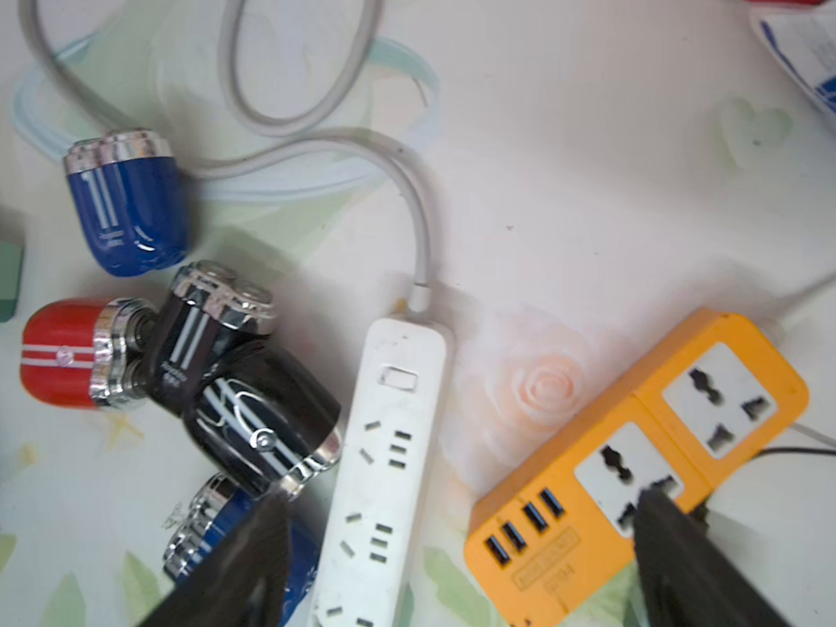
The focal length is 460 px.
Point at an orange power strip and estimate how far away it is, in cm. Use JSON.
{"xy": [704, 402], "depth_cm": 20.0}
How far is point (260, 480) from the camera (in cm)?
21.6
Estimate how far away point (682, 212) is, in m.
0.23
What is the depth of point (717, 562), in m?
0.07
